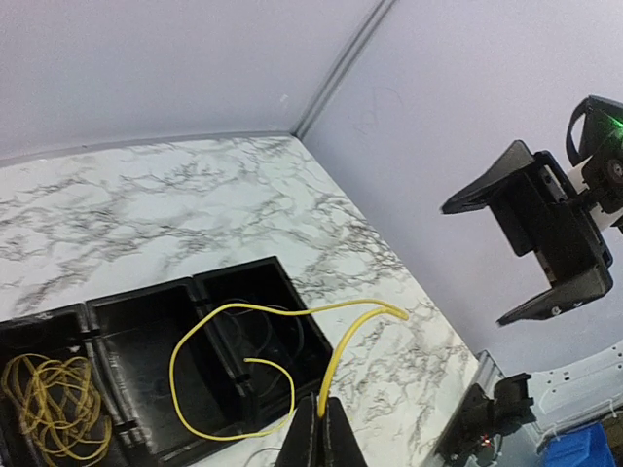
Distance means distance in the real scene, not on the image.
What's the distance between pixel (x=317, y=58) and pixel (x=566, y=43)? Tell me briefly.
As the crow flies, pixel (x=317, y=58) to pixel (x=566, y=43) is 52.6 cm.
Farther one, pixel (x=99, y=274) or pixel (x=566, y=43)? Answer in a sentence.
Depth comparison of pixel (x=99, y=274) and pixel (x=566, y=43): the farther is pixel (x=566, y=43).
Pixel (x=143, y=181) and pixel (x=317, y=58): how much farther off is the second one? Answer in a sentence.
The depth of pixel (x=317, y=58) minus the depth of pixel (x=143, y=181) comes out to 18.9 cm.
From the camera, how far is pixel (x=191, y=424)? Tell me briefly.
The image puts pixel (x=191, y=424) at a depth of 30.3 cm.
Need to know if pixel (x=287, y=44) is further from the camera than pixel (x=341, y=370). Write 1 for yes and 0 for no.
1
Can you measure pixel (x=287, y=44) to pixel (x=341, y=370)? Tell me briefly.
distance from pixel (x=287, y=44) to pixel (x=341, y=370) is roughly 60.3 cm
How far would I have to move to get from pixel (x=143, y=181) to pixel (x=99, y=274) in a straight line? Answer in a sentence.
The actual distance between pixel (x=143, y=181) and pixel (x=99, y=274) is close to 18.7 cm.
